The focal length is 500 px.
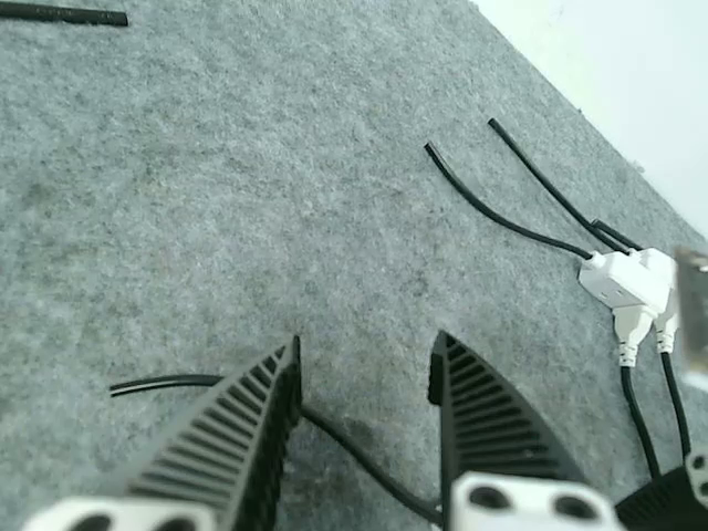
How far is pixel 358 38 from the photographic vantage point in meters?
0.29

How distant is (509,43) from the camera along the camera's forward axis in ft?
1.34

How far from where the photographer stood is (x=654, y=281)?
31.7 centimetres

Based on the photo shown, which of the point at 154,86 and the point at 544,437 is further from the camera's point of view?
the point at 154,86

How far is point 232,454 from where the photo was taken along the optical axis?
8.7cm

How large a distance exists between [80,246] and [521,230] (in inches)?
9.45

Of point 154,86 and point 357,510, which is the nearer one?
point 357,510

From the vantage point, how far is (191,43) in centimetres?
22.3

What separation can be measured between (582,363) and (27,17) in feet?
1.04

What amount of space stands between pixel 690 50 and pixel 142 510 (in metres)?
0.47

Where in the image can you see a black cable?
(354, 448)

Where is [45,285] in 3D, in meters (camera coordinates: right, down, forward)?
(-0.095, 0.006, 0.155)

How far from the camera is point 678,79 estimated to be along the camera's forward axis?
0.39 meters

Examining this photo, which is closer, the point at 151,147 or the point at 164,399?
the point at 164,399

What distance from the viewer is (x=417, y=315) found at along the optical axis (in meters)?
0.24

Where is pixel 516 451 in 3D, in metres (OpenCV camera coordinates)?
(0.031, 0.034, 0.094)

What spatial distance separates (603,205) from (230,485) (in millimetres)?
387

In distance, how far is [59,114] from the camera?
0.18 meters
